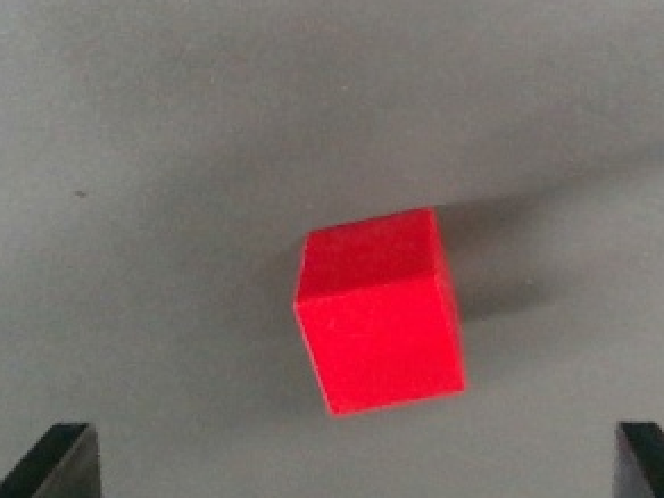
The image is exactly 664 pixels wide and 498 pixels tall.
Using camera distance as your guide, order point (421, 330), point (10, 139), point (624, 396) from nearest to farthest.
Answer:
point (421, 330), point (10, 139), point (624, 396)

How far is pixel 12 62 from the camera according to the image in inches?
8.96

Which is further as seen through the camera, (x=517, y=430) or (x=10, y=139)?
(x=517, y=430)

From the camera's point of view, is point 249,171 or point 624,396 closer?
point 249,171

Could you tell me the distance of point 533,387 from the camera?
0.269 meters

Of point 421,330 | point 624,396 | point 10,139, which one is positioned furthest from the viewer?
point 624,396

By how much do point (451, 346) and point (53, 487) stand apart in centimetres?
10.4

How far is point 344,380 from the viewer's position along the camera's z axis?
0.736 ft

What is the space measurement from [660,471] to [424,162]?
0.394 ft

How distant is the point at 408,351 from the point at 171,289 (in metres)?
0.077

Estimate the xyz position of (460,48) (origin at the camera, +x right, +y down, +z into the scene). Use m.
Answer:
(0.033, -0.051, 0.218)

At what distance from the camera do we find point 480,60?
0.219 metres

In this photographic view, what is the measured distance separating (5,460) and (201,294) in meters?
0.091

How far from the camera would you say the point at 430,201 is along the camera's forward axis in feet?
0.788

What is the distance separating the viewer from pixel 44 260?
0.257 metres

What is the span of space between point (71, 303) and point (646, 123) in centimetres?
16.9

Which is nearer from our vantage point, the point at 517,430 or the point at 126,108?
the point at 126,108

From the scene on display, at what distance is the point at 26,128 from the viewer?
237 mm

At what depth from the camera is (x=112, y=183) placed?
0.243m

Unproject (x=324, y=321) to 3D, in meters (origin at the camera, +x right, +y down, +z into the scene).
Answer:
(-0.002, 0.017, 0.216)

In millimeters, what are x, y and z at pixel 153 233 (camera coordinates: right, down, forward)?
(-49, -5, 250)

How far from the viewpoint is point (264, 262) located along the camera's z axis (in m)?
0.253

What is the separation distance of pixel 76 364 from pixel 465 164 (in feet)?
0.430
